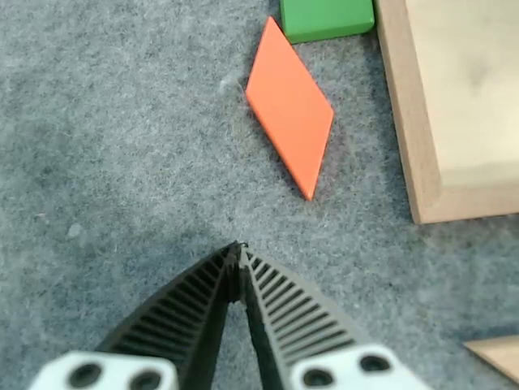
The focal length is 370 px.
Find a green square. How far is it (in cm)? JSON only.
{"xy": [309, 19], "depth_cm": 14.3}
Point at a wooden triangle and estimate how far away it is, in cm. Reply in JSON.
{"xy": [499, 353], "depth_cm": 11.4}
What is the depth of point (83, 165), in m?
0.157
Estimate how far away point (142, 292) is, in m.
0.143
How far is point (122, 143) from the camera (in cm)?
15.5
